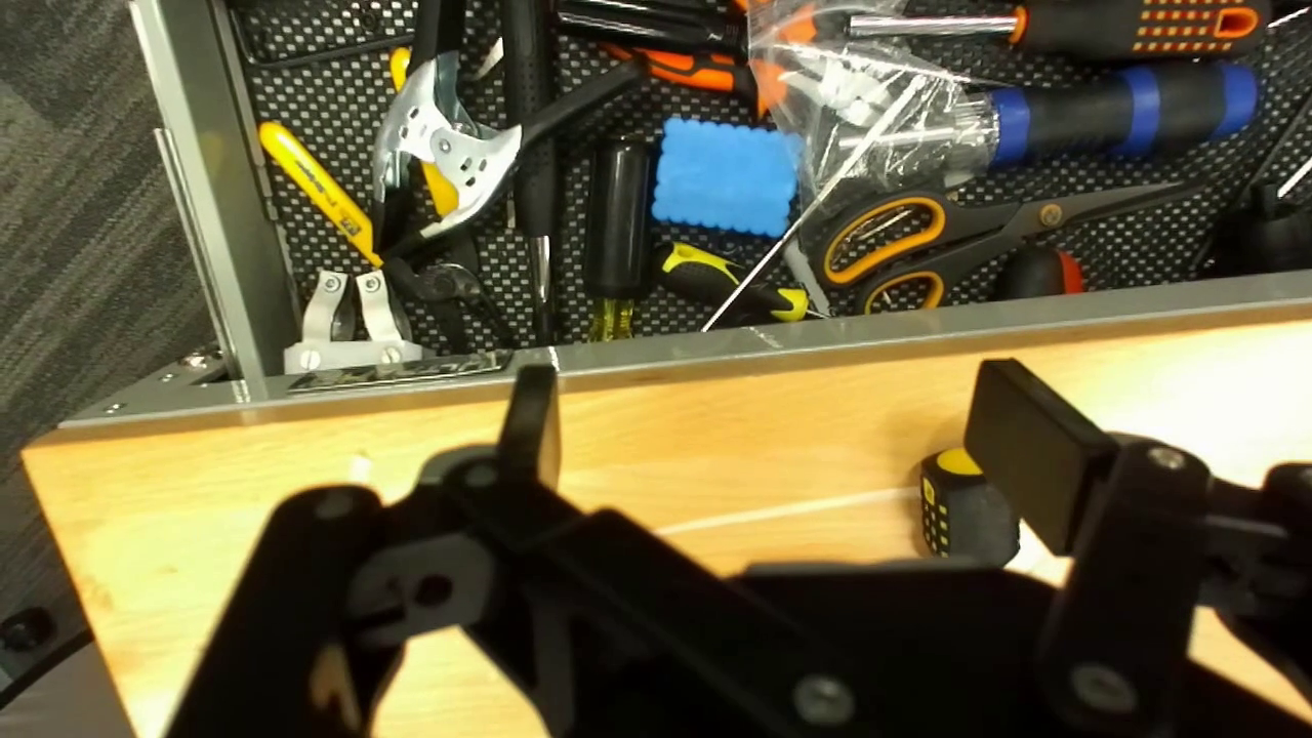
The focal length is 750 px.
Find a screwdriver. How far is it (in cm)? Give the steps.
Pixel: (1077, 37)
Edge pixels: (848, 30), (1264, 30)
Size in the image = 1264 - 848 = 416 px
Real size ≈ 18.6 cm
Depth = focal length × real size / size in the image = 750 × 18.6 / 416 = 33.5 cm
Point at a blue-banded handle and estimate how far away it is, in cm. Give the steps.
Pixel: (1173, 106)
Edge pixels: (998, 126), (1256, 98)
Size in the image = √((1256 - 998)² + (126 - 98)²) = 260 px
Real size ≈ 11.7 cm
Depth = focal length × real size / size in the image = 750 × 11.7 / 260 = 33.8 cm
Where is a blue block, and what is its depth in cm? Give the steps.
Pixel: (726, 170)
Edge pixels: (657, 167), (797, 187)
Size in the image = √((797 - 657)² + (187 - 167)²) = 141 px
Real size ≈ 6.8 cm
Depth = focal length × real size / size in the image = 750 × 6.8 / 141 = 36.2 cm
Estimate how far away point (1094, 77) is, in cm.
36.8
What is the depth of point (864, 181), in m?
0.370
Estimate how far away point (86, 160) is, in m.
1.147
